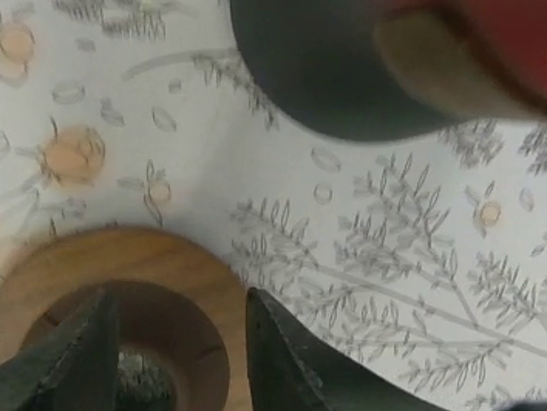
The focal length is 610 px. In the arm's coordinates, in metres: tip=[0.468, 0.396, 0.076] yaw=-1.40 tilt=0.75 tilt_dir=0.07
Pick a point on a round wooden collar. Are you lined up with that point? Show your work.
Round wooden collar: at (153, 268)
Where the gripper would land, going straight down: (167, 272)
Offset right in the image ≈ -0.004 m
Offset up in the image ≈ 0.002 m
Image right, in the arm's axes = (cos(yaw), sin(yaw)) = (cos(-1.40), sin(-1.40)) = (0.170, -0.985)
Image up, in the arm's axes = (-sin(yaw), cos(yaw)) = (0.985, 0.170)
Move = offset right · image right + offset up · image up = -0.004 · (0.170, -0.985) + 0.002 · (0.985, 0.170) = (0.001, 0.004) m
New position = tip + move = (0.468, 0.396) + (0.001, 0.004) = (0.469, 0.400) m
Distance to move = √(0.001² + 0.004²) = 0.004 m
Lined up (within 0.02 m)? 0.004 < 0.02, so yes
